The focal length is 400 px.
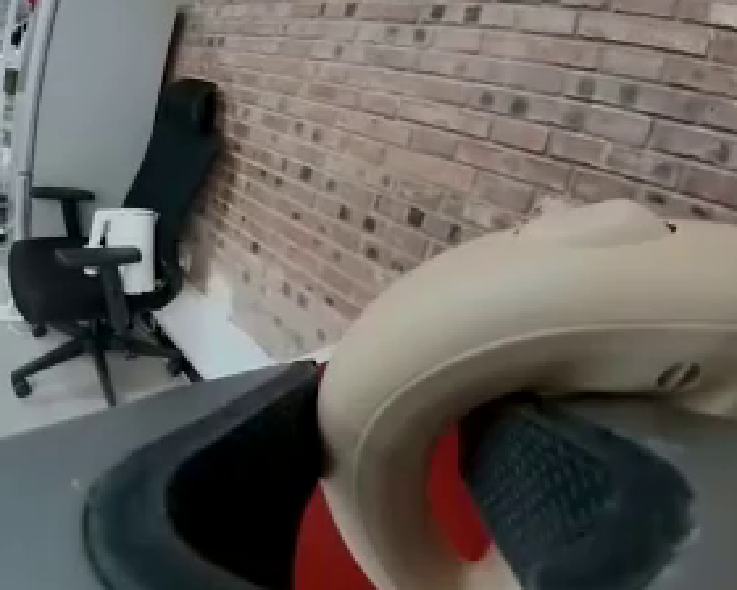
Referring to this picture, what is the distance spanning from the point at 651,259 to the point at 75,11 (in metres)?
1.83

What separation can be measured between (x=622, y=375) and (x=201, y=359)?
68.26 inches

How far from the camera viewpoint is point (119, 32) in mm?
1205

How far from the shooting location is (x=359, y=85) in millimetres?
894

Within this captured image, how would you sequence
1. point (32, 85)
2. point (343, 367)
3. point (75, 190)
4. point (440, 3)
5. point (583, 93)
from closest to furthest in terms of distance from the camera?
point (343, 367), point (583, 93), point (440, 3), point (32, 85), point (75, 190)

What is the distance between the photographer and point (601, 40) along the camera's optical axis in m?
0.54

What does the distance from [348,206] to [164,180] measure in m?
0.77

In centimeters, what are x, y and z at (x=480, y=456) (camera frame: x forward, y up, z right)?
(9.7, -4.0, 2.6)

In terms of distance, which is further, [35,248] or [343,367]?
[35,248]

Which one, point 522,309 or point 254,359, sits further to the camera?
point 254,359

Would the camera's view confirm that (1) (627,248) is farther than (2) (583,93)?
No

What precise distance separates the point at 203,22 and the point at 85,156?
0.74 meters

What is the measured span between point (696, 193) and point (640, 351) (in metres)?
0.70

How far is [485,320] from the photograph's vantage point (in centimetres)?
7.1

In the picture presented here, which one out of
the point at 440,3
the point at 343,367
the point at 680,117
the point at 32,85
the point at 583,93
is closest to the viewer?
the point at 343,367

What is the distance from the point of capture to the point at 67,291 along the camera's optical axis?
1.09 metres

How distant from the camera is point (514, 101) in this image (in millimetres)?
675

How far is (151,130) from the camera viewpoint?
1505mm

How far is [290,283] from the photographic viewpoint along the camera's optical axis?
3.948 ft

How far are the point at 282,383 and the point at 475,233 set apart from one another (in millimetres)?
765

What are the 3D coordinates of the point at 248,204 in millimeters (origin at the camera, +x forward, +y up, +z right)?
(1270, 288, -401)

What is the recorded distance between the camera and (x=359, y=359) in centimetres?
8.5

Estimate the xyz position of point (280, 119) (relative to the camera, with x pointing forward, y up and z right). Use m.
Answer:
(1.100, 0.516, -0.275)
